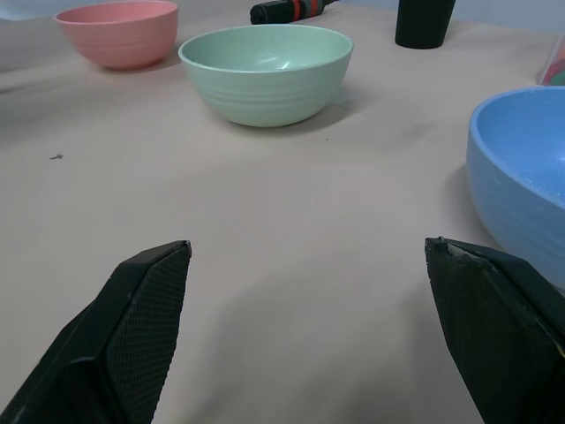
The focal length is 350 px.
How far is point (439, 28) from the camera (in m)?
0.420
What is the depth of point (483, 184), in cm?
14.2
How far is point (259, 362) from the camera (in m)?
0.120
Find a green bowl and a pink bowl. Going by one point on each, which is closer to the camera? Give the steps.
Green bowl: at (248, 93), depth: about 22.4 cm
Pink bowl: at (122, 34), depth: about 33.7 cm
Depths: 22.4 < 33.7
Answer: green bowl
